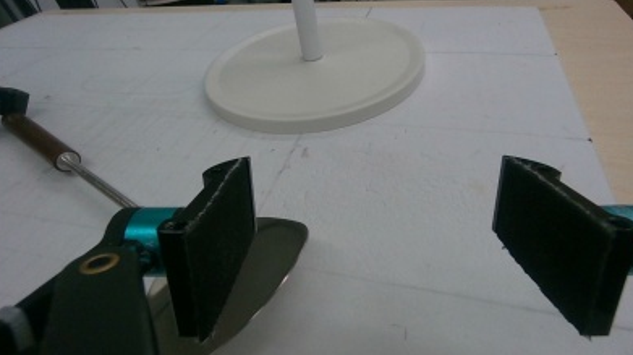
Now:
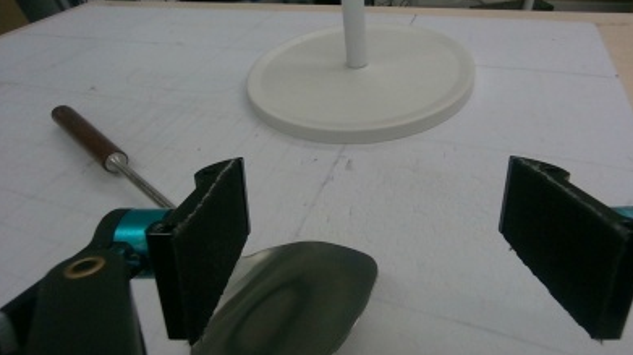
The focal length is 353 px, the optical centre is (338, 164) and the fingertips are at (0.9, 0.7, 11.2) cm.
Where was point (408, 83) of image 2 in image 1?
[361, 72]
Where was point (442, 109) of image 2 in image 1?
[393, 94]
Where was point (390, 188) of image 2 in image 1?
[344, 171]
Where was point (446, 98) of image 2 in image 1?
[396, 83]
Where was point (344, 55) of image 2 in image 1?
[299, 50]
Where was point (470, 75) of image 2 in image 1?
[420, 61]
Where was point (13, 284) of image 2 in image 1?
out of view
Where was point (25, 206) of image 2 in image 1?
out of view
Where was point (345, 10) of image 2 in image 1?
[295, 7]
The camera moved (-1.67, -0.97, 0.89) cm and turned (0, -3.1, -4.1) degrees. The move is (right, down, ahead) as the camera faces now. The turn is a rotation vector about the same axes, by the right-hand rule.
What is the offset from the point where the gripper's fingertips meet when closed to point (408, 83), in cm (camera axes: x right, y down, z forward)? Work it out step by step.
In image 1: (361, 72)
Lens distortion: small
Without the rotation = (361, 72) rotated by (0, 3.1, 4.1) degrees = (387, 74)
Shift in x = 387 - 408 = -21 px
Pixels from centre = 387 - 338 = 49 px
Depth = (focal length * move right - pixels from centre * move ahead) / shift = (353 * (-1.67) - 49 * 0.89) / (-21) = (-589.51 - 43.61) / (-21) = -633.12 / (-21) = 30.1 cm
Right of the camera = (x - centre x) * depth / focal length = (408 - 338) * 30.1 / 353 = 6.0 cm
Down from the camera = (y - centre y) * depth / focal length = (83 - 164) * 30.1 / 353 = -6.9 cm
From the fingertips = (right, down, depth) - fingertips = (6.0, -6.9, 30.1) - (0.9, 0.7, 11.2) = (5.1, -7.6, 18.9) cm
Between the fingers? no
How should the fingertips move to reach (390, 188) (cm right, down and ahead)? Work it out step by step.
In image 1: (344, 171)
Lens distortion: small
Without the rotation = (344, 171) rotated by (0, 3.1, 4.1) degrees = (363, 172)
Shift in x = 363 - 390 = -27 px
Pixels from centre = 363 - 338 = 25 px
Depth = (focal length * move right - pixels from centre * move ahead) / shift = (353 * (-1.67) - 25 * 0.89) / (-27) = (-589.51 - 22.25) / (-27) = -611.76 / (-27) = 22.7 cm
Right of the camera = (x - centre x) * depth / focal length = (390 - 338) * 22.7 / 353 = 3.3 cm
Down from the camera = (y - centre y) * depth / focal length = (188 - 164) * 22.7 / 353 = 1.5 cm
From the fingertips = (right, down, depth) - fingertips = (3.3, 1.5, 22.7) - (0.9, 0.7, 11.2) = (2.4, 0.8, 11.5) cm
Between the fingers? no
